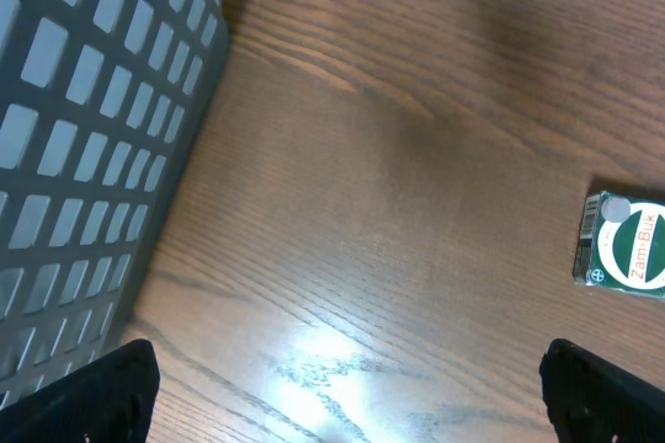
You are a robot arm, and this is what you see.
TCP lateral offset to the green box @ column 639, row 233 (centimetres; positive means right): +19.2
distance from camera to the green box (centimetres): 25.7
